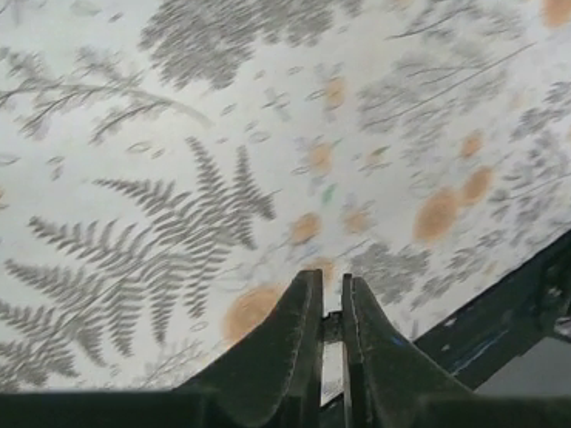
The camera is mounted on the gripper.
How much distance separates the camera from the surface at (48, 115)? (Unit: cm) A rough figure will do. 23 centimeters
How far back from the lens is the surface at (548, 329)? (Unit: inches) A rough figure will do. 24 inches
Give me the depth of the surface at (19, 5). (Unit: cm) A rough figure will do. 21 centimeters
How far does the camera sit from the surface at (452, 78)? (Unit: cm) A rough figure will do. 36 centimeters
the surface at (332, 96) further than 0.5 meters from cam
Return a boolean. False
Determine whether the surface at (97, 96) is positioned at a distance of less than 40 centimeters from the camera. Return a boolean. True
